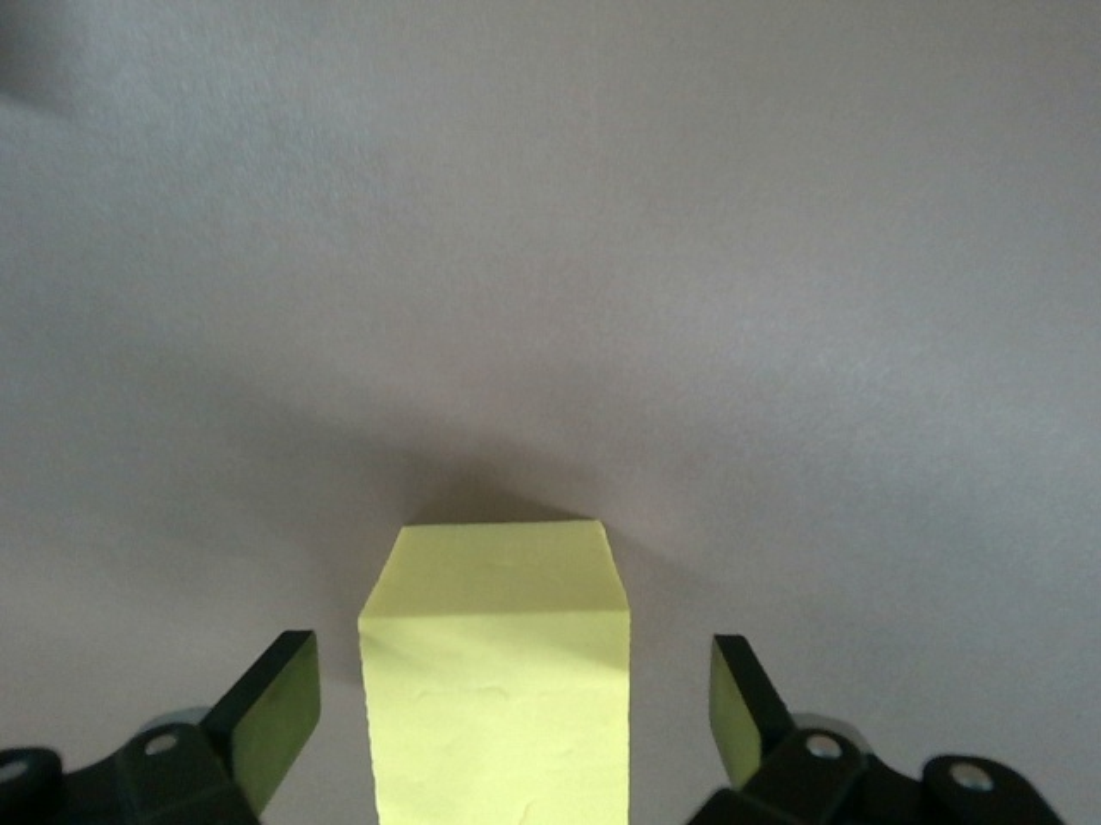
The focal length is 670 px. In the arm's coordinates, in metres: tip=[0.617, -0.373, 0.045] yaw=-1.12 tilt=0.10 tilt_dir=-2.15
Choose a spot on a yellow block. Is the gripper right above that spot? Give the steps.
Yellow block: pixel (494, 626)
Where the gripper would land: (513, 671)
Gap right in the picture ≈ -0.004 m
Gap up in the picture ≈ 0.016 m
Picture right, in the arm's axes = (cos(yaw), sin(yaw)) = (cos(-1.12), sin(-1.12)) = (0.436, -0.900)
Picture up, in the arm's axes = (-sin(yaw), cos(yaw)) = (0.900, 0.436)
Move = gap right × picture right + gap up × picture up = -0.004 × (0.436, -0.900) + 0.016 × (0.900, 0.436) = (0.013, 0.011) m
Goal = tip + move = (0.617, -0.373) + (0.013, 0.011) = (0.630, -0.362) m
Distance to move = √(0.013² + 0.011²) = 0.017 m
Lined up (within 0.02 m)? 0.017 < 0.02, so yes
